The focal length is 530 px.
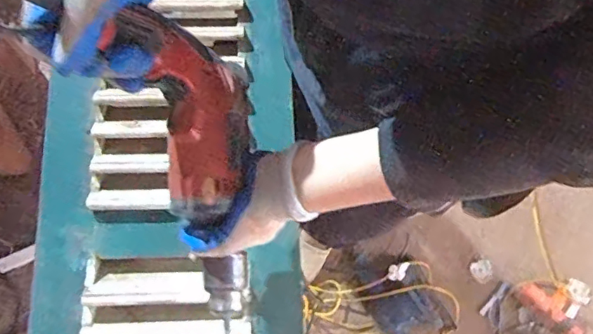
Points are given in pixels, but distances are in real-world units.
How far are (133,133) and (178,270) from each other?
161 millimetres

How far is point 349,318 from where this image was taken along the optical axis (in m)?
1.272

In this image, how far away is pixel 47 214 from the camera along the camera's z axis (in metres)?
0.556

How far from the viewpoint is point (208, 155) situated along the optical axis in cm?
43.6

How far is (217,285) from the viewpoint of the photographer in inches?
18.59

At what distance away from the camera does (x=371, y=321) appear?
1.272m

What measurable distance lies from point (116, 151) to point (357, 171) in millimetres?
315

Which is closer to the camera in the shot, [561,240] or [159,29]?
[159,29]

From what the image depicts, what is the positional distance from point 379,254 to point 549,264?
44.7 centimetres

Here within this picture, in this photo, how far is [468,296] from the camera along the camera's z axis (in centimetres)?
132.6

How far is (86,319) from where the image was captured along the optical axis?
539 millimetres

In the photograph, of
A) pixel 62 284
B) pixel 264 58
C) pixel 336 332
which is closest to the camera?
pixel 62 284

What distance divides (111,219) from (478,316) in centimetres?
102.8

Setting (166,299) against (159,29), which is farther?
(166,299)

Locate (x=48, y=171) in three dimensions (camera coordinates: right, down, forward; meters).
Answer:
(-0.279, 0.005, 0.575)

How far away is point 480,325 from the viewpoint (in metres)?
1.307

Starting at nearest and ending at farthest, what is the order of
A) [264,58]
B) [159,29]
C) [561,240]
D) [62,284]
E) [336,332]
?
[159,29] < [62,284] < [264,58] < [336,332] < [561,240]

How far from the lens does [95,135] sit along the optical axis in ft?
1.898

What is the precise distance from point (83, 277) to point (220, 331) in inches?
6.24

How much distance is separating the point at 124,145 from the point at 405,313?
33.35 inches

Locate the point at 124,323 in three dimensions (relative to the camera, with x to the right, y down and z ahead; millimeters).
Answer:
(-178, 161, 538)

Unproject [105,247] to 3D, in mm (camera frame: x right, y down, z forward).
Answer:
(-211, 88, 570)

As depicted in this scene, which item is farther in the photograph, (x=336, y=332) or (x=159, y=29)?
(x=336, y=332)
